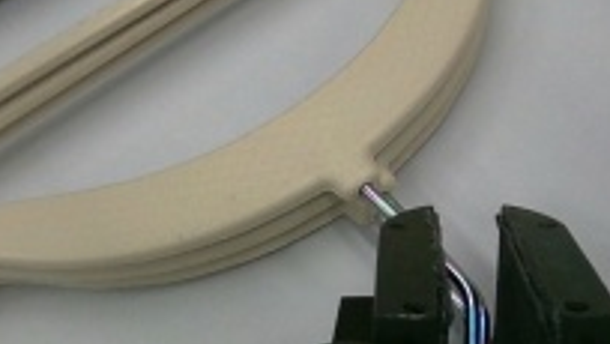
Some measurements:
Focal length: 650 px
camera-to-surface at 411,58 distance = 13.3 centimeters
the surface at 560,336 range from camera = 6.7 centimeters
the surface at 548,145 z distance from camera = 12.4 centimeters
